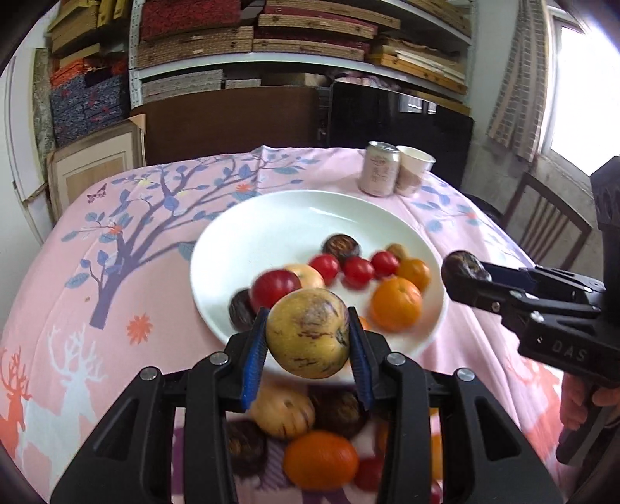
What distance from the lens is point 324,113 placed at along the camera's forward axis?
0.988 metres

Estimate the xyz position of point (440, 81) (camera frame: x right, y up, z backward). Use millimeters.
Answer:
(759, 988, -924)

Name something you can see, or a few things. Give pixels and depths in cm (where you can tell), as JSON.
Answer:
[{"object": "white plate", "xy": [271, 217], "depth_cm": 29.8}, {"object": "yellow melon", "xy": [281, 412], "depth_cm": 12.2}, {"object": "chair", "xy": [546, 225]}]

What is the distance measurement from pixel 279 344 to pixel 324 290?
0.031 metres

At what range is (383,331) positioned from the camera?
0.638ft

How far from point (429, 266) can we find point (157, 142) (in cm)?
114.2

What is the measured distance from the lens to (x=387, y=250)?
0.253 metres

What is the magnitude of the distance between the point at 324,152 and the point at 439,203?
0.969ft

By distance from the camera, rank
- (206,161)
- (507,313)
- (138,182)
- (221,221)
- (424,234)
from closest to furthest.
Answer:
1. (507,313)
2. (221,221)
3. (424,234)
4. (138,182)
5. (206,161)

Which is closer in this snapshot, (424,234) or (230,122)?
(424,234)

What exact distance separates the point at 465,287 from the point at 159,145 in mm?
1180

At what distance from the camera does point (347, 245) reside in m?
0.250

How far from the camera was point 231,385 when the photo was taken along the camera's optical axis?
65mm

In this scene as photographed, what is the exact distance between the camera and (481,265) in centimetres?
14.2

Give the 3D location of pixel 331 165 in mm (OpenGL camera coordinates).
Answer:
(54, 193, -485)

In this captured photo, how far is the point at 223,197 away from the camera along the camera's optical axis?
14.29 inches

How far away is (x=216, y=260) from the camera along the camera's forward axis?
0.228 m

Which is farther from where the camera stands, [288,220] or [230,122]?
[230,122]
